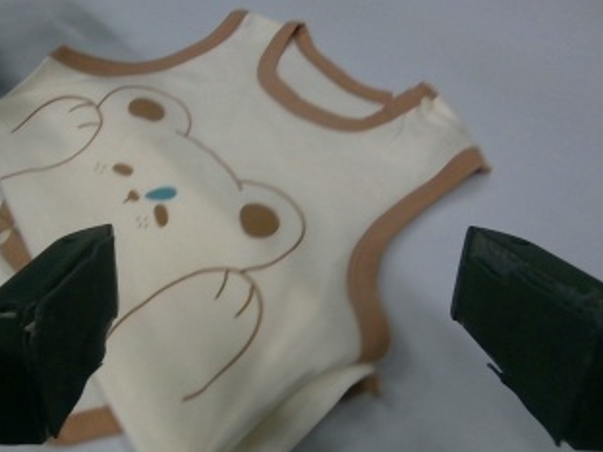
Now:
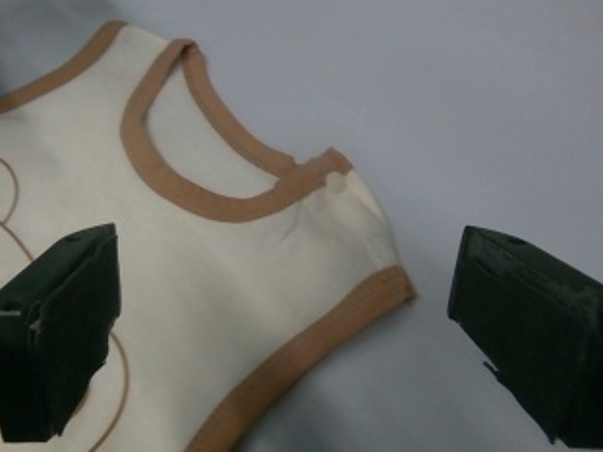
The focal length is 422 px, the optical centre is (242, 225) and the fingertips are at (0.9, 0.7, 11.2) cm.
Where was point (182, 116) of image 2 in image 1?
[302, 70]
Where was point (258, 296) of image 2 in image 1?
[382, 171]
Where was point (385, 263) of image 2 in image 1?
[466, 147]
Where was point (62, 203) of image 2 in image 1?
[226, 123]
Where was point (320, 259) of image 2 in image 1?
[422, 148]
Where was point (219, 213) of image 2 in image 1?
[344, 127]
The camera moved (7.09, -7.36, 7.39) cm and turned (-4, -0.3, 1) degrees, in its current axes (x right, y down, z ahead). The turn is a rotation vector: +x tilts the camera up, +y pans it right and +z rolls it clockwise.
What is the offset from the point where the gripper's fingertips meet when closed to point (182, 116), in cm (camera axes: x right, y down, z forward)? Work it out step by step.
Same point in image 1: (302, 70)
Lens distortion: small
Corrected for the turn = (302, 70) rotated by (4, 0.3, -1) degrees = (303, 34)
Disparity in x = 303 - 182 = 121 px
Pixels from centre = 303 - 242 = 61 px
Depth = (focal length · move right - pixels from centre · move ahead) / disparity = (422 · 7.09 - 61 · 7.39) / 121 = (2991.98 - 450.79) / 121 = 2541.19 / 121 = 21.0 cm
Right of the camera = (x - centre x) · depth / focal length = (182 - 242) · 21.0 / 422 = -3.0 cm
Down from the camera = (y - centre y) · depth / focal length = (116 - 225) · 21.0 / 422 = -5.4 cm
Offset = (right, down, depth) - fingertips = (-3.0, -5.4, 21.0) - (0.9, 0.7, 11.2) = (-3.9, -6.1, 9.8) cm
Would closing now pinch that exact spot? no
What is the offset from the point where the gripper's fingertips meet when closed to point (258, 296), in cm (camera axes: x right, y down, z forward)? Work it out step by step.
Same point in image 1: (382, 171)
Lens distortion: small
Corrected for the turn = (382, 171) rotated by (4, 0.3, -1) degrees = (385, 138)
Disparity in y = 138 - 296 = -158 px
Pixels from centre = 138 - 225 = -87 px
Depth = (focal length · move down - pixels from centre · move ahead) / disparity = (422 · (-7.36) - (-87) · 7.39) / (-158) = (-3105.92 - (-642.93)) / (-158) = -2462.99 / (-158) = 15.6 cm
Right of the camera = (x - centre x) · depth / focal length = (258 - 242) · 15.6 / 422 = 0.6 cm
Down from the camera = (y - centre y) · depth / focal length = (296 - 225) · 15.6 / 422 = 2.6 cm
Offset = (right, down, depth) - fingertips = (0.6, 2.6, 15.6) - (0.9, 0.7, 11.2) = (-0.3, 1.9, 4.4) cm
Would closing now pinch that exact spot? no
